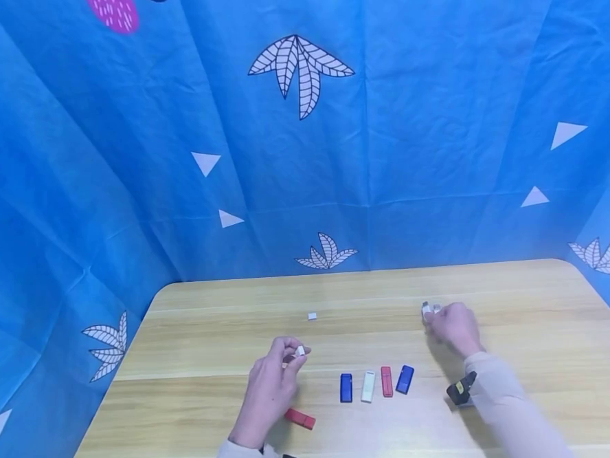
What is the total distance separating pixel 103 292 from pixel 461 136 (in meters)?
0.747

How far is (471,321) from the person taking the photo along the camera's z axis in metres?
0.544

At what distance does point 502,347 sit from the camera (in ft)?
1.909

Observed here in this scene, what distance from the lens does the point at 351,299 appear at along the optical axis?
28.89 inches

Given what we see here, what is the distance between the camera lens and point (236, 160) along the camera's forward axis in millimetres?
599

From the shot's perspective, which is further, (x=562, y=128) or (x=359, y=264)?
(x=359, y=264)

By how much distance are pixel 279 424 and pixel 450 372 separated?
0.320m

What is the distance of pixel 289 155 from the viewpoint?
58.4cm

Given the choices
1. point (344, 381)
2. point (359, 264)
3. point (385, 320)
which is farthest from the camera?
point (359, 264)

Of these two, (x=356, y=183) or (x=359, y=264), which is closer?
(x=356, y=183)

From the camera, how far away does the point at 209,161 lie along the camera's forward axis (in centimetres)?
60.3

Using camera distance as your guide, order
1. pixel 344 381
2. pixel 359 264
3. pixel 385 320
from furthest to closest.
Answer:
pixel 359 264, pixel 385 320, pixel 344 381

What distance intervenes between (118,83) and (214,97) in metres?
0.144

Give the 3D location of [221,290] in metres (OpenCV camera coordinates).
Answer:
(-0.205, 0.167, 0.810)

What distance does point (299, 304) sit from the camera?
747 mm

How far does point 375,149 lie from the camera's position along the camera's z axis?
1.869ft

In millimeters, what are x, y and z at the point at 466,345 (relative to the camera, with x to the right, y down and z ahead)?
(259, 206, 497)

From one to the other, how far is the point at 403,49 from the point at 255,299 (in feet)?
2.042

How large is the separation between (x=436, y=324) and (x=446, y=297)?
146mm

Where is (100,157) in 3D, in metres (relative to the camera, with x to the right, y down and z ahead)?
(-0.367, -0.142, 0.615)

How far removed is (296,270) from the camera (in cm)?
80.0

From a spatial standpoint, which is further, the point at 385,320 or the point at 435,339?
the point at 385,320

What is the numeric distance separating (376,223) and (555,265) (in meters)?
0.457
